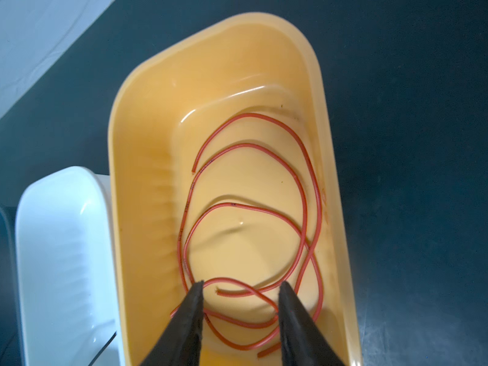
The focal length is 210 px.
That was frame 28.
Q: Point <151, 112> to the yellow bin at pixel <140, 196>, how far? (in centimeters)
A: Straight line: 7.0 cm.
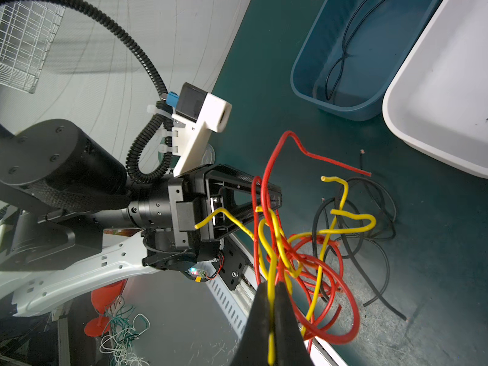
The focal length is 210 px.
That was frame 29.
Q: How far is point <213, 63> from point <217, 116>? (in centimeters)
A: Looks like 50.7 cm.
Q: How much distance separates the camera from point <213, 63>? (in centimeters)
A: Around 62.8 cm.
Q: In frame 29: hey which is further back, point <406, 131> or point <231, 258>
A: That's point <231, 258>.
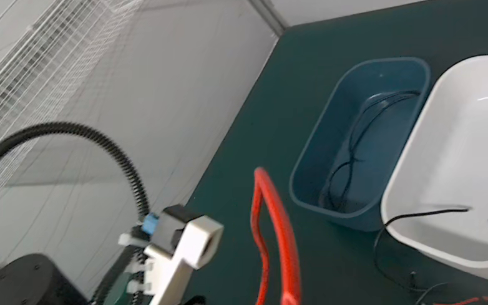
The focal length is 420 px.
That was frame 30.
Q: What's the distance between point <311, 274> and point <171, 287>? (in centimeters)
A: About 28.3 cm apart.
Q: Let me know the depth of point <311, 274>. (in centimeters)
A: About 58.4 cm.
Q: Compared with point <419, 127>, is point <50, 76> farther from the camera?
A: Yep
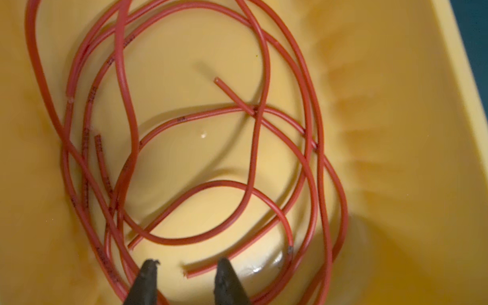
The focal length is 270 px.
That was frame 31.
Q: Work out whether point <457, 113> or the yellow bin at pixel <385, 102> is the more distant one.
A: the yellow bin at pixel <385, 102>
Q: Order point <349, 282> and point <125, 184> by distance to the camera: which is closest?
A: Going with point <125, 184>.
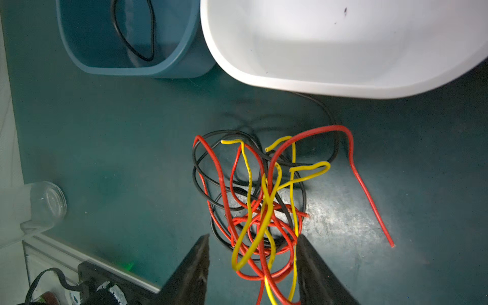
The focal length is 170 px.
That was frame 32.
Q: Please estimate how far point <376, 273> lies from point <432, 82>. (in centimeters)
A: Straight line: 16.5 cm.
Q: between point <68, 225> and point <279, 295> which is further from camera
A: The more distant is point <68, 225>.
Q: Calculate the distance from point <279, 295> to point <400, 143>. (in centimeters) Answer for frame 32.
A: It's about 14.6 cm.
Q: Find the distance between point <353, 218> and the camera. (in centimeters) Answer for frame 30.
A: Point <353, 218> sits about 50.1 cm away.
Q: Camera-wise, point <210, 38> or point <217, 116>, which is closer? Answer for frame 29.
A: Point <217, 116> is the nearer one.
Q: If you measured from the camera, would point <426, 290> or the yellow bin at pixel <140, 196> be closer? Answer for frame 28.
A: Point <426, 290> is closer.
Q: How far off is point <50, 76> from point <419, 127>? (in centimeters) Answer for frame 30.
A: About 61.0 cm apart.
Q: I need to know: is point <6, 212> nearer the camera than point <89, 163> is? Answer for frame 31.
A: Yep
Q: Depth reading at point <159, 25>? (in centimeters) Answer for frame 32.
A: Somewhere near 20.5 cm.
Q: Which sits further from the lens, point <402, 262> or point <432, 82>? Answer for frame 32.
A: Point <402, 262>, it's more distant.
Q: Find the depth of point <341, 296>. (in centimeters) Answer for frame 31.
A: 15.8 cm.
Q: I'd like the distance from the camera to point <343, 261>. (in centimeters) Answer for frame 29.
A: Around 29.3 cm.
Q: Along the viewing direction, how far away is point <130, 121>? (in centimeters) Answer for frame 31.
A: Around 12.4 cm.
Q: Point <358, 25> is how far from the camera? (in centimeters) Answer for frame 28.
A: Its depth is about 14.9 cm.
